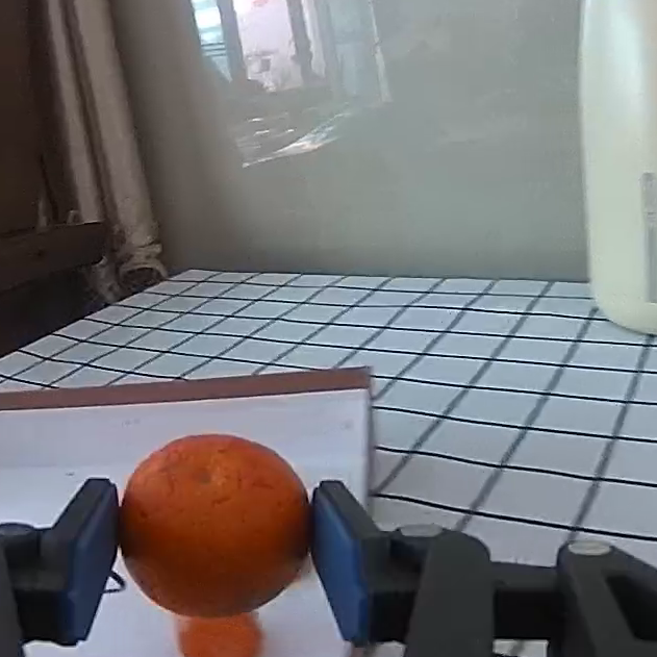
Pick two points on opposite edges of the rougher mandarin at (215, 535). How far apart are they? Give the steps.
True size ~ 3.2 cm
Edges: (215, 434), (215, 616)
Apparent size = 616 - 434 = 182 px
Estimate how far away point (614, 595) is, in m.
0.077
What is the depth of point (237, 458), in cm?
13.2
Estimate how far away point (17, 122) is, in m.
0.770
